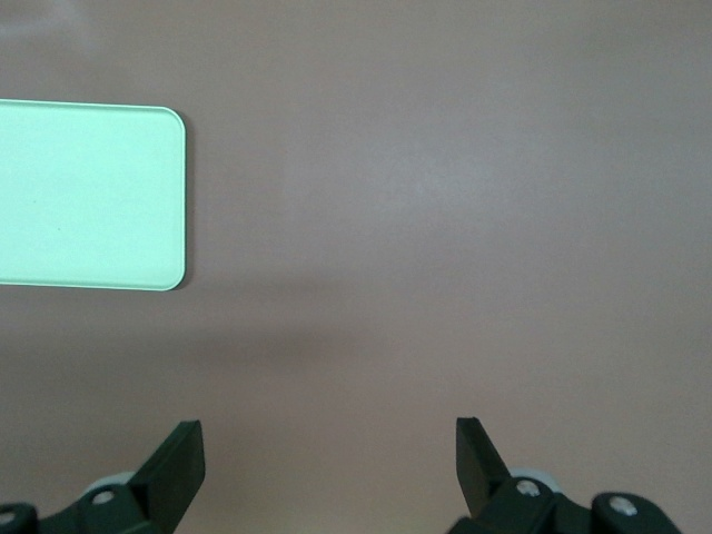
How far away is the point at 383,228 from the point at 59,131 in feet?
1.615

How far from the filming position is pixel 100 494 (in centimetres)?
10.2

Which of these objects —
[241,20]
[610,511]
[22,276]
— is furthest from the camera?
[22,276]

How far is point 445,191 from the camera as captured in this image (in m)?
0.630

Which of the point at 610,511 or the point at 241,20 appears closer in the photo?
the point at 610,511

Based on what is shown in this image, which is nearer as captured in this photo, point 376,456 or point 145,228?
point 145,228

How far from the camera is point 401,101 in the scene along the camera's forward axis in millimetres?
616

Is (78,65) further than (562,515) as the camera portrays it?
Yes

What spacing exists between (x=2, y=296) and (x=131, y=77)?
387 mm

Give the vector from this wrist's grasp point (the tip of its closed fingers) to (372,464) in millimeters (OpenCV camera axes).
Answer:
(32, 250, 516)

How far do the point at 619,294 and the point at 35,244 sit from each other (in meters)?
0.882

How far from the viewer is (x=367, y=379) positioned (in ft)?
2.177

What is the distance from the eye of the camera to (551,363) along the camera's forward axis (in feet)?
2.162

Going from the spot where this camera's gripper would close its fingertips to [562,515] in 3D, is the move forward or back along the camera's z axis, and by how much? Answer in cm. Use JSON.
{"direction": "back", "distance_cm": 6.5}

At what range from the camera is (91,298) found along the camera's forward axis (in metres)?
0.651

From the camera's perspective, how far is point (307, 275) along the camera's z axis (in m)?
0.646

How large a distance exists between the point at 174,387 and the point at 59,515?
0.613 m

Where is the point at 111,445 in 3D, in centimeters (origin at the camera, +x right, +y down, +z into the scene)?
(-39.3, 28.1, 67.8)

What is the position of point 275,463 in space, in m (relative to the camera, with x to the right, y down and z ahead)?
(-0.133, 0.309, 0.680)

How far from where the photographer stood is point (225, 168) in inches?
24.73

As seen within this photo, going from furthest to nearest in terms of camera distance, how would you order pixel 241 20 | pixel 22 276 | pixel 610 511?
pixel 22 276 > pixel 241 20 > pixel 610 511

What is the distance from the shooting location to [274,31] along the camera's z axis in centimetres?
60.6

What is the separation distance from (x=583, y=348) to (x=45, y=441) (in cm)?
85.7

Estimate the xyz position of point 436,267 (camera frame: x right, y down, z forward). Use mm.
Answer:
(116, -2, 643)

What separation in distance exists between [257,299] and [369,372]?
20.4 cm

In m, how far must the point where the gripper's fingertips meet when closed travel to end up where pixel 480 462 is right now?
0.064

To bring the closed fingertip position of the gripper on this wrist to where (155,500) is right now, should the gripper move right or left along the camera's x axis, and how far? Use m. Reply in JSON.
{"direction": "left", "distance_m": 0.044}
